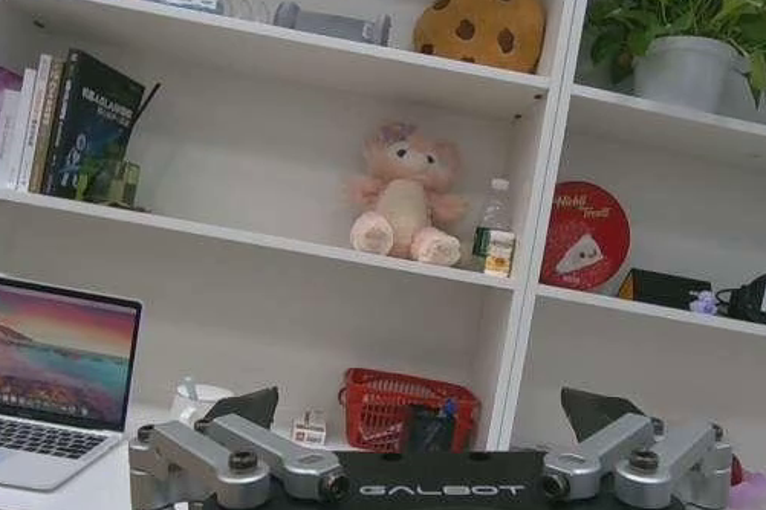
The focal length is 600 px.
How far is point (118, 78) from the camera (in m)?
1.118
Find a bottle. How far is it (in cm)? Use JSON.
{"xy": [493, 235], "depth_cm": 104.9}
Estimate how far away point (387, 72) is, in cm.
106.4
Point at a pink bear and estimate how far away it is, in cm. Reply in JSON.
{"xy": [404, 197], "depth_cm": 111.3}
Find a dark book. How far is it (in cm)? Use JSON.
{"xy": [98, 96], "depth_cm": 108.0}
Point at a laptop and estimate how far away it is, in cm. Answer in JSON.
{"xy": [29, 364], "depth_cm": 87.6}
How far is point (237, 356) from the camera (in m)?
1.217
